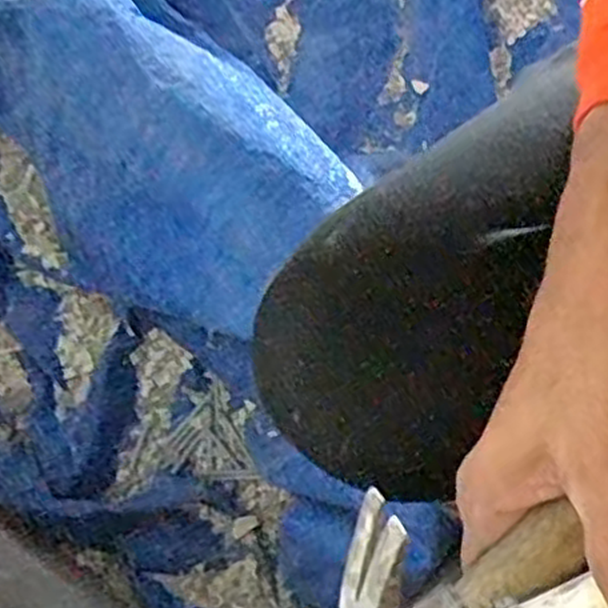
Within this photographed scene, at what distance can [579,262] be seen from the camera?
11.09 inches

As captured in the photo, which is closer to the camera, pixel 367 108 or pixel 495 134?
pixel 495 134

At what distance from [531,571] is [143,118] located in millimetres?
521

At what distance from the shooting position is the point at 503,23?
94.1 centimetres

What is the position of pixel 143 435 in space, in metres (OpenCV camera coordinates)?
(-0.146, 0.125, 0.821)

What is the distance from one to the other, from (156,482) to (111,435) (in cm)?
6.3

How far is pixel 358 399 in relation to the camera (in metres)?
0.376

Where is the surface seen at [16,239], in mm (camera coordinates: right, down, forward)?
(-271, -60, 888)

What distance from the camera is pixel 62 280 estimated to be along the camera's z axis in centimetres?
87.4

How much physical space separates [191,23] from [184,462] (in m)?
0.436

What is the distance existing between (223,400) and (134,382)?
0.090 metres

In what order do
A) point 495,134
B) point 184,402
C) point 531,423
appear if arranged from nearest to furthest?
point 531,423
point 495,134
point 184,402

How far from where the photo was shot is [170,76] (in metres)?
0.705

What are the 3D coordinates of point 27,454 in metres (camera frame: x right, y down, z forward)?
(-0.244, 0.138, 0.810)

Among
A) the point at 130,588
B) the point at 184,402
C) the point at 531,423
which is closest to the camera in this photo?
the point at 531,423

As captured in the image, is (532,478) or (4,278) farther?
(4,278)

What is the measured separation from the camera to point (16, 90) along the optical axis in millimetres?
833

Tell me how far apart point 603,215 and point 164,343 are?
61.1 centimetres

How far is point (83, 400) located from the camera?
0.840 metres

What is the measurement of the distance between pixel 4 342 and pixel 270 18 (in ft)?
1.435

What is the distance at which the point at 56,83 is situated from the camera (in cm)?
73.9

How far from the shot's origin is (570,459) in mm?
260

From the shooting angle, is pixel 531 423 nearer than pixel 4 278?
Yes
